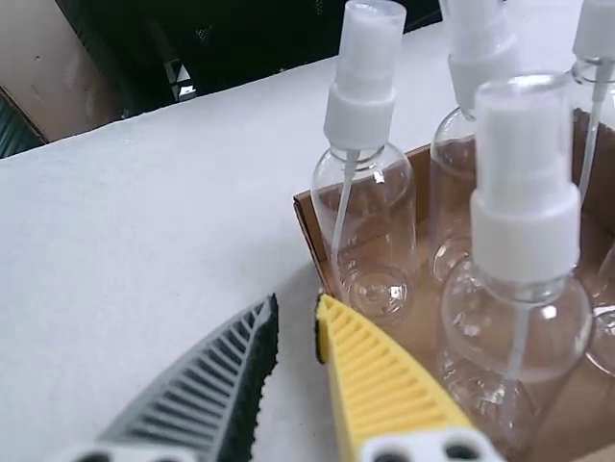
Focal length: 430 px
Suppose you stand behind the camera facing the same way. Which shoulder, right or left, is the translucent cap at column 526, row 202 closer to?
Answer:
right
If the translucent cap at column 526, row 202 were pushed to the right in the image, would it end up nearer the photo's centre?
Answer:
no
